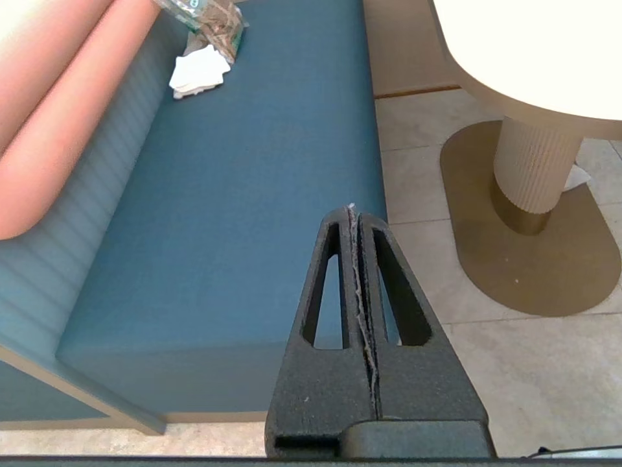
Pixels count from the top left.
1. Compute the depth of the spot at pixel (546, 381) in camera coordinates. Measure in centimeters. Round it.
91 cm or so.
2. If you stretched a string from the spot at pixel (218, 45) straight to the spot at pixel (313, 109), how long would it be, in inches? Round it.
They're about 16 in apart.
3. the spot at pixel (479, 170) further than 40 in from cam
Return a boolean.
True
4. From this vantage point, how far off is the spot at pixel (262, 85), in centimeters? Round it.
Maybe 100 cm.
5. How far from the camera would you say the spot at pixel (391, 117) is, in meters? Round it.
The depth is 1.55 m.
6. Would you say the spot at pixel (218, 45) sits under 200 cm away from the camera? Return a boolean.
True
